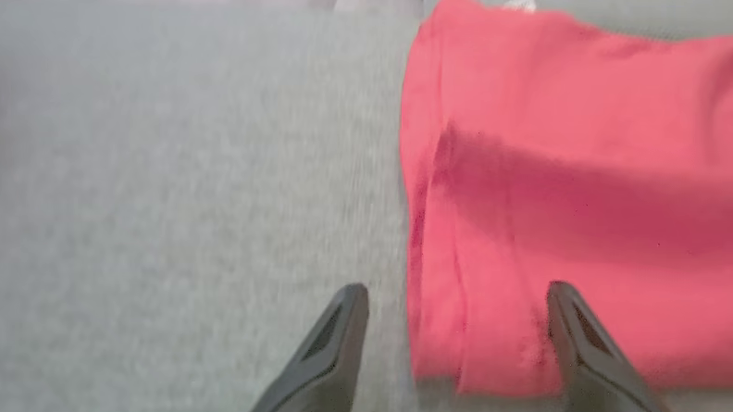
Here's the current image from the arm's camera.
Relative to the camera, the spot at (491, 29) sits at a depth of 250mm.
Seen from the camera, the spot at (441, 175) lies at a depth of 147mm.
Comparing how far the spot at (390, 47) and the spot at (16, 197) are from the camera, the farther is the spot at (390, 47).
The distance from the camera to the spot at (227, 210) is 149mm.
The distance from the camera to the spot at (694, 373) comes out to 97mm.
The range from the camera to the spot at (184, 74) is 223mm.
